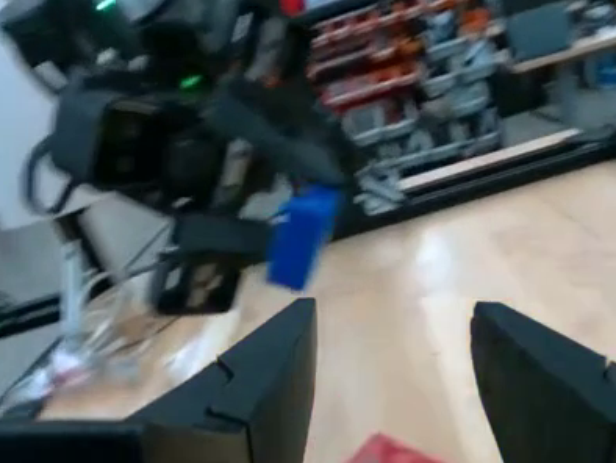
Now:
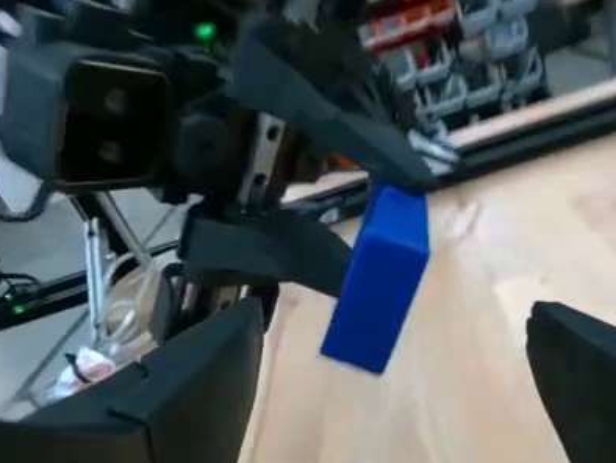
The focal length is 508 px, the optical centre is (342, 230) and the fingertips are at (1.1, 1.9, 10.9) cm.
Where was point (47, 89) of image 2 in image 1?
[88, 120]
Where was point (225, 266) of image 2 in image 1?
[207, 247]
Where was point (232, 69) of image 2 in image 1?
[211, 109]
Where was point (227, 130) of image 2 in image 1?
[208, 151]
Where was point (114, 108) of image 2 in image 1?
[131, 134]
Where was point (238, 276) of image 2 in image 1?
[214, 254]
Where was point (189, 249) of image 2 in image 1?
[180, 237]
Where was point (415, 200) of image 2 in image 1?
[331, 191]
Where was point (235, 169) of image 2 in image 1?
[213, 179]
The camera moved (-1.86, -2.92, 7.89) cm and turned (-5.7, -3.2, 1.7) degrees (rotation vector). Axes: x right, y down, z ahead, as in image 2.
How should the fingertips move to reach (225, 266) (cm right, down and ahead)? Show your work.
Match in image 1: (207, 247)
Lens distortion: small
Without the rotation = (207, 247) rotated by (5.7, 3.2, -1.7) degrees = (237, 200)
Shift in y = 200 - 266 = -66 px
Pixels from centre = 200 - 230 = -30 px
Depth = (focal length * move down - pixels from centre * move ahead) / shift = (508 * (-2.92) - (-30) * 7.89) / (-66) = (-1483.36 - (-236.7)) / (-66) = -1246.66 / (-66) = 18.9 cm
Right of the camera = (x - centre x) * depth / focal length = (225 - 342) * 18.9 / 508 = -4.4 cm
Down from the camera = (y - centre y) * depth / focal length = (266 - 230) * 18.9 / 508 = 1.3 cm
Offset = (right, down, depth) - fingertips = (-4.4, 1.3, 18.9) - (1.1, 1.9, 10.9) = (-5.5, -0.6, 8.0) cm
Would closing now pinch that exact spot? no
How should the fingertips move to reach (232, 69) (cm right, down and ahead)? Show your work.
Match in image 1: (211, 109)
Lens distortion: small
Without the rotation = (211, 109) rotated by (5.7, 3.2, -1.7) degrees = (233, 60)
Shift in y = 60 - 69 = -9 px, too small to triangulate
Estimated depth ~ 16.2 cm
Right of the camera = (x - centre x) * depth / focal length = (232 - 342) * 16.2 / 508 = -3.5 cm
Down from the camera = (y - centre y) * depth / focal length = (69 - 230) * 16.2 / 508 = -5.1 cm
Offset = (right, down, depth) - fingertips = (-3.5, -5.1, 16.2) - (1.1, 1.9, 10.9) = (-4.6, -7.0, 5.3) cm
Would closing now pinch that exact spot? no
